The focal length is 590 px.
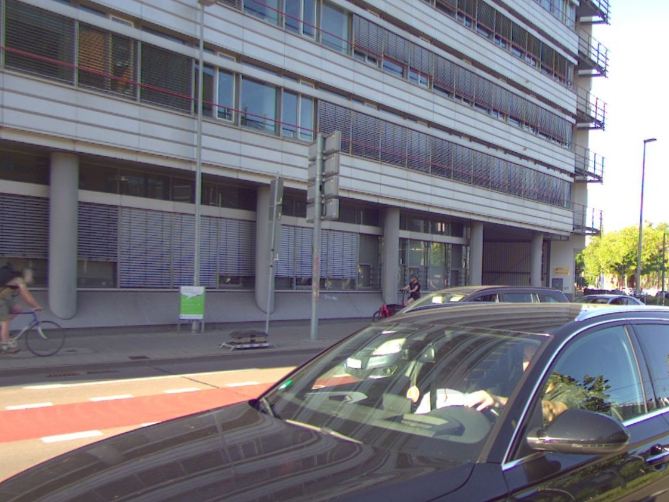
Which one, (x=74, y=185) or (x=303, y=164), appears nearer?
(x=74, y=185)

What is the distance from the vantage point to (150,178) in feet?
57.3

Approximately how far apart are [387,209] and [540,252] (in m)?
12.2

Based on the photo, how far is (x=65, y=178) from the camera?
15164 mm

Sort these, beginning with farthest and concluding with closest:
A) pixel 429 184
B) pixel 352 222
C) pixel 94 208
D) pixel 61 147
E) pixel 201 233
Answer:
pixel 429 184
pixel 352 222
pixel 201 233
pixel 94 208
pixel 61 147

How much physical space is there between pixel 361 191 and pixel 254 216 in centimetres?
412

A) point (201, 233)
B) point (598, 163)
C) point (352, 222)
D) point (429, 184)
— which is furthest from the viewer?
point (598, 163)

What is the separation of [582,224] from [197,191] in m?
25.4

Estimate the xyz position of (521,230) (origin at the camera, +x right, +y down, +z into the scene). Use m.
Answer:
(10.55, -1.11, 32.50)

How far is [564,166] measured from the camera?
32.4 metres

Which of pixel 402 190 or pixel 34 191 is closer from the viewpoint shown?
pixel 34 191

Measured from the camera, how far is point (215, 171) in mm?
17499

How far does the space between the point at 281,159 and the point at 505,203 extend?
13214mm

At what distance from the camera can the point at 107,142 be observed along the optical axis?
50.3 ft

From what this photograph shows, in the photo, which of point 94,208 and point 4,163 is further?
point 94,208

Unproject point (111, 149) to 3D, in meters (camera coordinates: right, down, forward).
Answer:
(-5.49, -2.41, 15.57)

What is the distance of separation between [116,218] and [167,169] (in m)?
1.92

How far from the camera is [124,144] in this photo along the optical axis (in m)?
15.6

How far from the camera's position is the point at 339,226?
21954mm

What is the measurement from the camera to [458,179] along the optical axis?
2505 cm

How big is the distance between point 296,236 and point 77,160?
286 inches

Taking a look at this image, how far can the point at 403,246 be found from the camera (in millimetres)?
25013

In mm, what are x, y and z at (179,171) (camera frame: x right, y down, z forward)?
(-4354, -2173, 17583)
